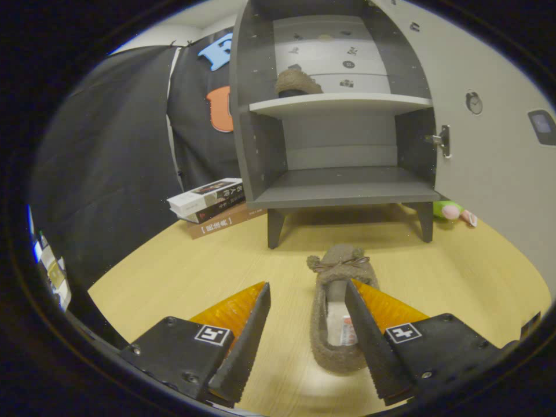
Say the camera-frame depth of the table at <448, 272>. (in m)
0.22
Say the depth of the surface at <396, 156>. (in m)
0.51
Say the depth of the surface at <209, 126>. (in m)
0.85
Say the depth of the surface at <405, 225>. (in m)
0.42
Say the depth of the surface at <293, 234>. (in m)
0.48
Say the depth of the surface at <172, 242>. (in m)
0.53
